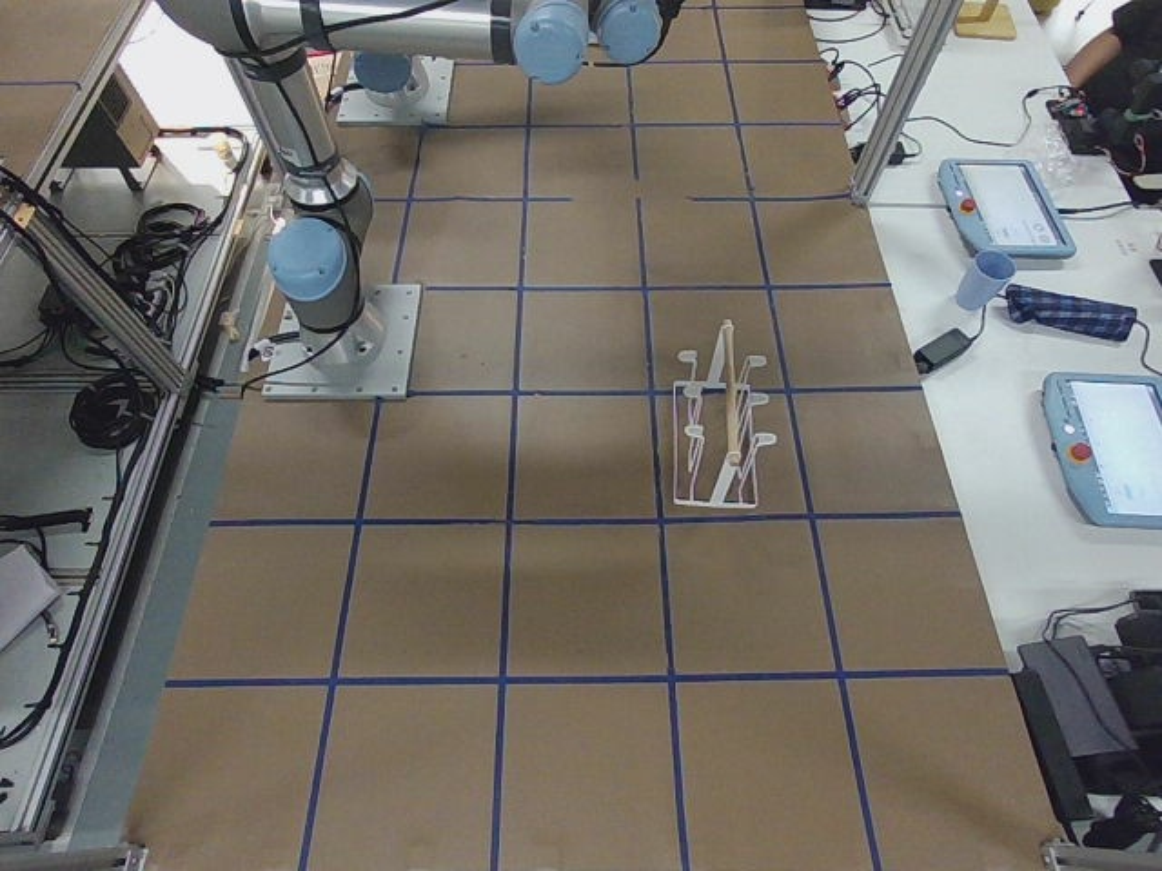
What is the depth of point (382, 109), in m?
1.551
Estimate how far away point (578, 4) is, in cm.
70.4
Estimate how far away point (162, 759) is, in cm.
89.7
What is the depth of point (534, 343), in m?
1.231
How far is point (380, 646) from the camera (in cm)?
97.1
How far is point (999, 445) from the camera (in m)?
1.211
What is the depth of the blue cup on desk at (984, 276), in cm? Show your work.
Real size ≈ 12.7 cm
Edges: (963, 302), (1005, 250)
Size in pixels = sqrt((1005 - 963)^2 + (302 - 250)^2) = 67 px
Focal length ≈ 670 px
Distance = focal length * real size / size in pixels = 670 * 12.7 / 67 = 127.0 cm
